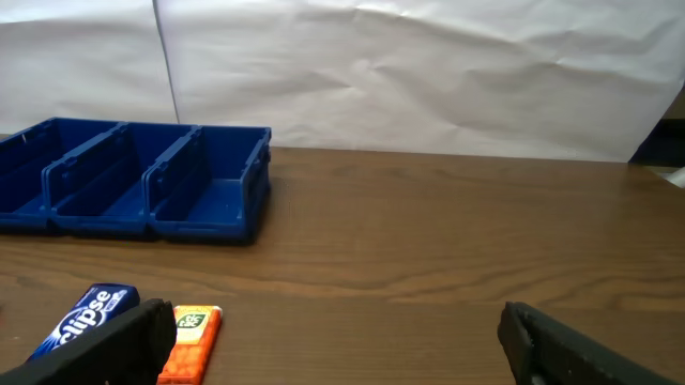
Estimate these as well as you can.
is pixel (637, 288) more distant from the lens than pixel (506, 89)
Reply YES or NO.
NO
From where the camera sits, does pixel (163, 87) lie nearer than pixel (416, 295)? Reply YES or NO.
NO
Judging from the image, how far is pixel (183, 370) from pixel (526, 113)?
0.580 m
